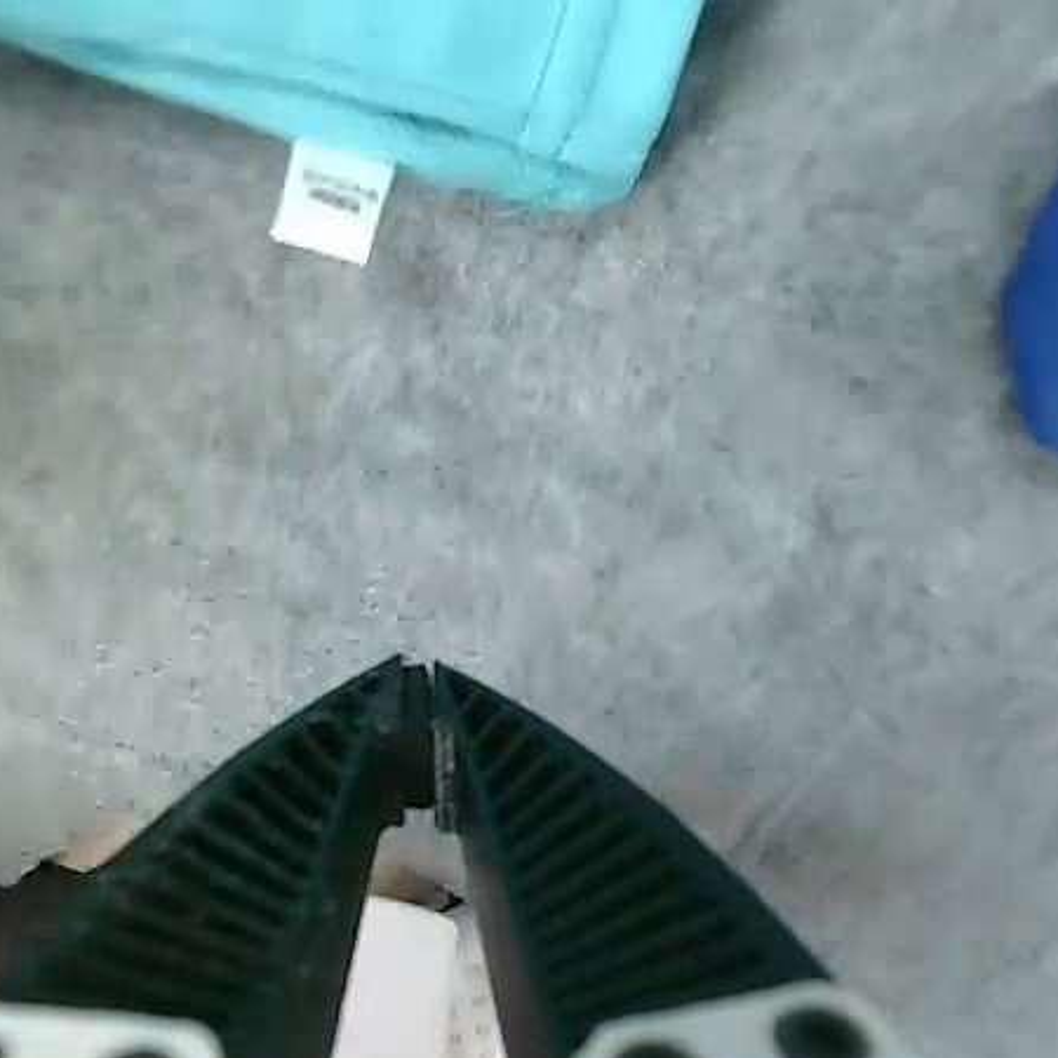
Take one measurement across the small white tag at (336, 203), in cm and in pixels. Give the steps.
Actual span ≈ 1.6 cm
Opposite edges: (282, 188), (379, 215)
Span in pixels = √((379 − 282)² + (215 − 188)²) = 101 px
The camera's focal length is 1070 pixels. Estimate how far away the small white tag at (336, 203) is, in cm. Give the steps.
Distance from the camera = focal length × actual span ÷ span in pixels = 1070 × 1.6 ÷ 101 = 17.0 cm
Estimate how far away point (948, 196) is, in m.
0.17
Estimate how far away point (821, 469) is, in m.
0.19
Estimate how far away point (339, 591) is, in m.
0.21
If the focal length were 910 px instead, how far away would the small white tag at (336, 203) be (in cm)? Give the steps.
Distance from the camera = focal length × actual span ÷ span in pixels = 910 × 1.6 ÷ 101 = 14.4 cm
